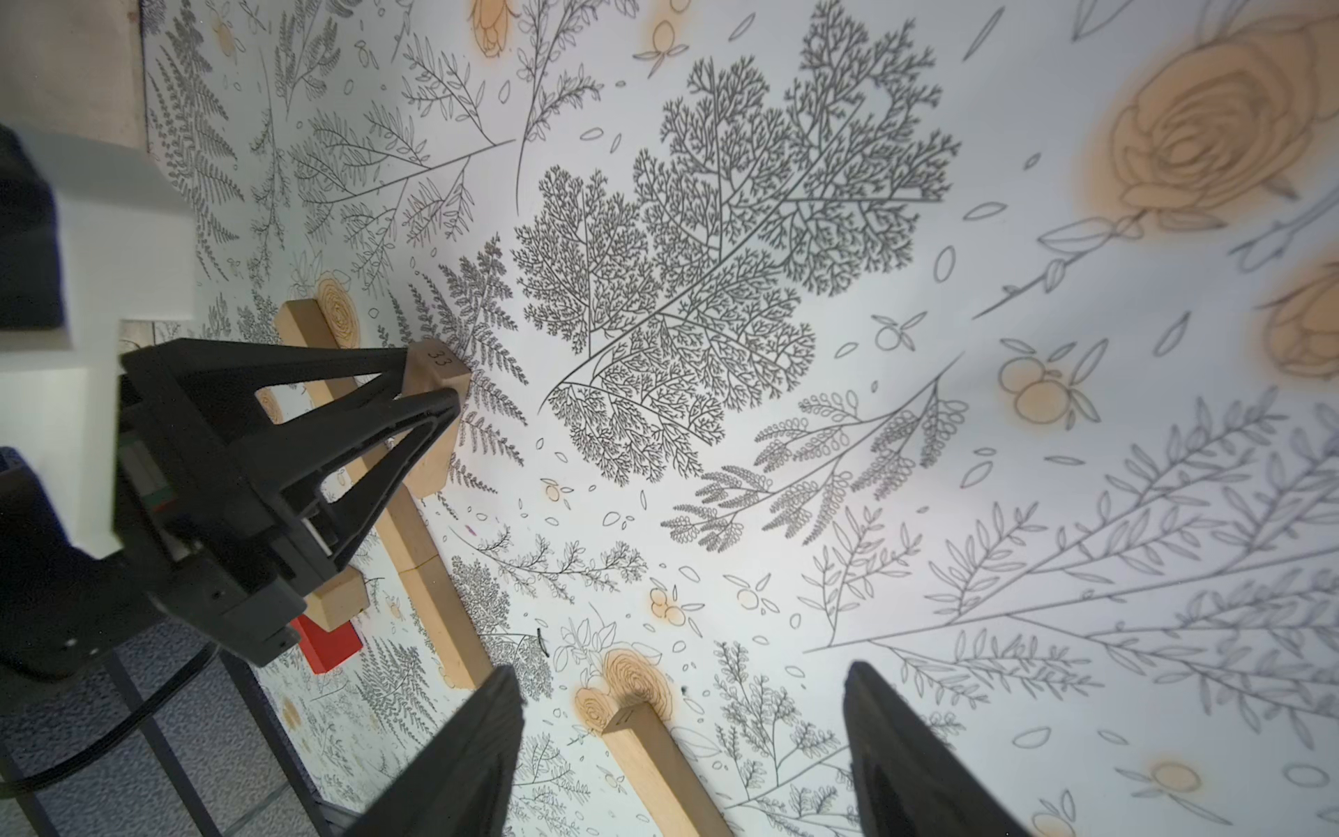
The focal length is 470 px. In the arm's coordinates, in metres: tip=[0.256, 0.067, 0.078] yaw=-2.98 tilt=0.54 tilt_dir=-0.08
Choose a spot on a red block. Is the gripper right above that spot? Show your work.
Red block: at (328, 649)
Where the gripper would land: (789, 520)
Error right in the image ≈ -0.346 m
Error up in the image ≈ -0.202 m
Image right, in the arm's axes = (cos(yaw), sin(yaw)) = (cos(-2.98), sin(-2.98)) = (-0.987, -0.161)
Image up, in the arm's axes = (-sin(yaw), cos(yaw)) = (0.161, -0.987)
Move = error right × image right + error up × image up = -0.346 × (-0.987, -0.161) + (-0.202) × (0.161, -0.987) = (0.309, 0.255) m
New position = tip + move = (0.256, 0.067) + (0.309, 0.255) = (0.565, 0.322) m
Length of the move = √(0.309² + 0.255²) = 0.401 m
Lined up (within 0.02 m)? 0.401 ≥ 0.02, so no
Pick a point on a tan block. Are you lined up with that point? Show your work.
Tan block: at (657, 771)
Where the gripper would land: (789, 520)
Error right in the image ≈ -0.045 m
Error up in the image ≈ -0.124 m
Image right, in the arm's axes = (cos(yaw), sin(yaw)) = (cos(-2.98), sin(-2.98)) = (-0.987, -0.161)
Image up, in the arm's axes = (-sin(yaw), cos(yaw)) = (0.161, -0.987)
Move = error right × image right + error up × image up = -0.045 × (-0.987, -0.161) + (-0.124) × (0.161, -0.987) = (0.024, 0.130) m
New position = tip + move = (0.256, 0.067) + (0.024, 0.130) = (0.280, 0.197) m
Length of the move = √(0.024² + 0.130²) = 0.132 m
Lined up (within 0.02 m)? 0.132 ≥ 0.02, so no
